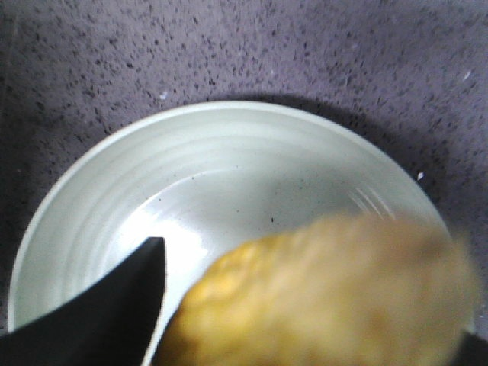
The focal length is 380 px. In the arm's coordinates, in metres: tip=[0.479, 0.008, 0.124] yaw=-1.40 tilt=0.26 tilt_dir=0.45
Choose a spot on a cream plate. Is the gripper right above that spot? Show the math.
Cream plate: pixel (209, 177)
Where the gripper would land: (245, 265)
Gap right in the picture ≈ -0.021 m
Gap up in the picture ≈ 0.019 m
Picture right, in the arm's axes = (cos(yaw), sin(yaw)) = (cos(-1.40), sin(-1.40)) = (0.170, -0.985)
Picture up, in the arm's axes = (-sin(yaw), cos(yaw)) = (0.985, 0.170)
Move = gap right × picture right + gap up × picture up = -0.021 × (0.170, -0.985) + 0.019 × (0.985, 0.170) = (0.015, 0.024) m
Goal = tip + move = (0.479, 0.008) + (0.015, 0.024) = (0.494, 0.032) m
Length of the move = √(0.015² + 0.024²) = 0.028 m
Lined up (within 0.02 m)? 0.028 ≥ 0.02, so no
